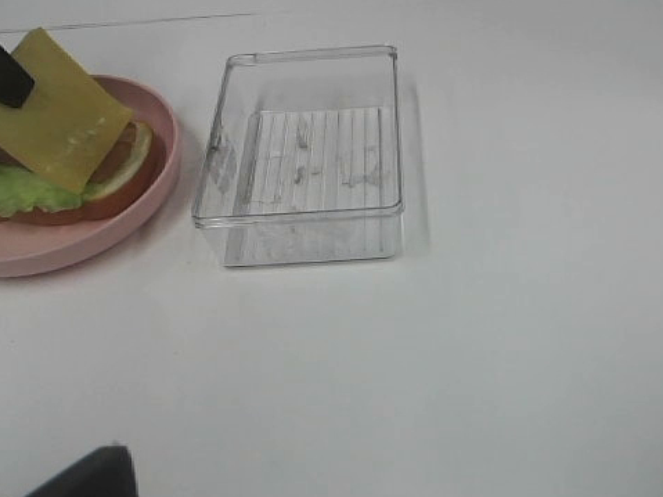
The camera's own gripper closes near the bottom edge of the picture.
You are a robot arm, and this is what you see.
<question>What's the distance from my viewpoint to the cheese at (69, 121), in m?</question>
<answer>0.474 m</answer>
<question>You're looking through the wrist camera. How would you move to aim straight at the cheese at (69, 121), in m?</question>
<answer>left: 0.212 m / up: 0.019 m</answer>
